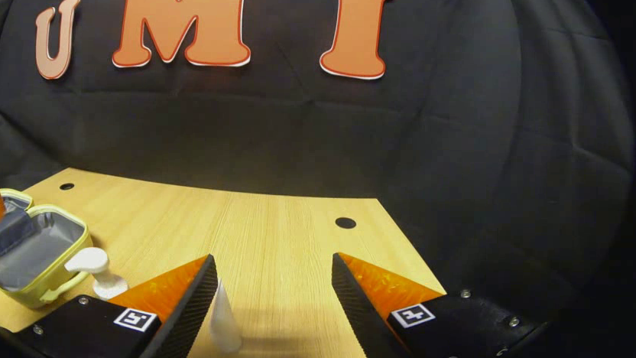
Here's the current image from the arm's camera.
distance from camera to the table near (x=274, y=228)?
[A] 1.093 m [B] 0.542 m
[B]
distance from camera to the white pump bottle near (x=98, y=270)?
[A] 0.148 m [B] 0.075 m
[A]
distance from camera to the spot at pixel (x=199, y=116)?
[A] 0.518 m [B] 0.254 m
[A]
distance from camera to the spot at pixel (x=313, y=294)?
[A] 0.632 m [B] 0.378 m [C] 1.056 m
[B]
